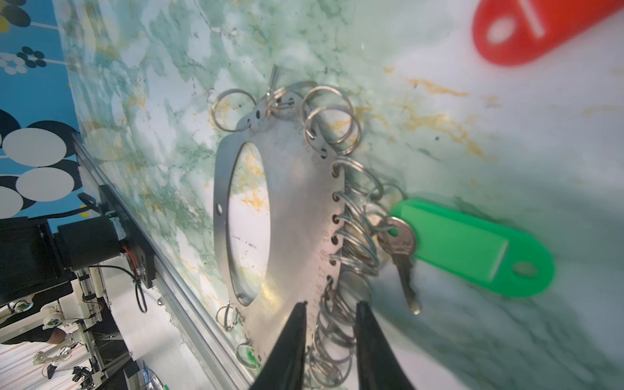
Q1. In terms of depth, which comes first from the camera: pixel 279,96 or pixel 135,161?
A1. pixel 279,96

Q2. From this vantage point, how far off is pixel 412,347? (in cm)
A2. about 9.5 cm

Q3. Is pixel 548,234 farther from the camera than pixel 314,14?
A3. no

Q4. Tell me the distance from the camera to pixel 524,364. (in cm)
A4. about 7.2 cm

Q5. I want to know how far pixel 548,234 is from pixel 412,347. (in cm)
A5. about 6.7 cm

Q6. Find the distance between pixel 464,272 and the camera. (in cm)
A6. about 7.5 cm

Q7. Measure pixel 135,161 to pixel 524,364, straight line. (in cm)
A7. about 36.7 cm

